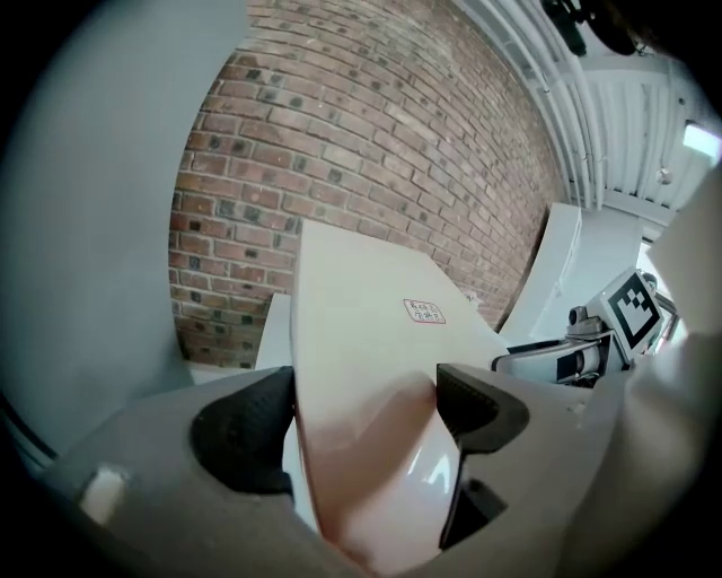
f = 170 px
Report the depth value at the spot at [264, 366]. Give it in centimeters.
Roughly 21.0 cm.

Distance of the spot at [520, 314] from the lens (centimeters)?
Roughly 114.2 cm from the viewpoint.

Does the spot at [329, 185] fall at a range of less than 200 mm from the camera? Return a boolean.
false

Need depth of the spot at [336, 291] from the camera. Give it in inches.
4.7 in, roughly.

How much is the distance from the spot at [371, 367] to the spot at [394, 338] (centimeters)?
I get 2.6 cm.

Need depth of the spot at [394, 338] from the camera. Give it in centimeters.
Close to 11.0 cm.

